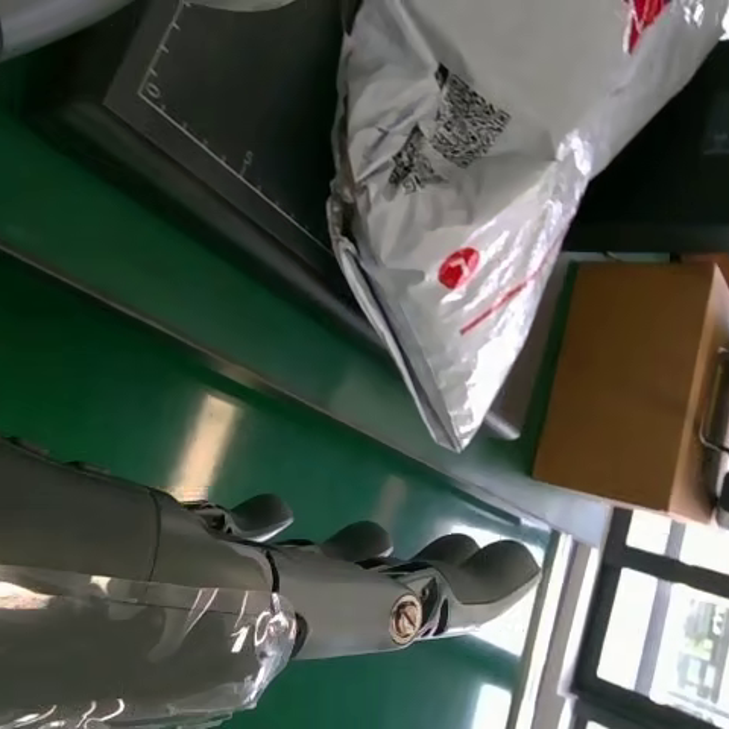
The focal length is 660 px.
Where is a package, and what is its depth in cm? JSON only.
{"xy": [501, 91], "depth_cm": 27.1}
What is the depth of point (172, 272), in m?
0.275
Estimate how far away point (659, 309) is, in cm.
55.2
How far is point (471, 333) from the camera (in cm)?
30.9
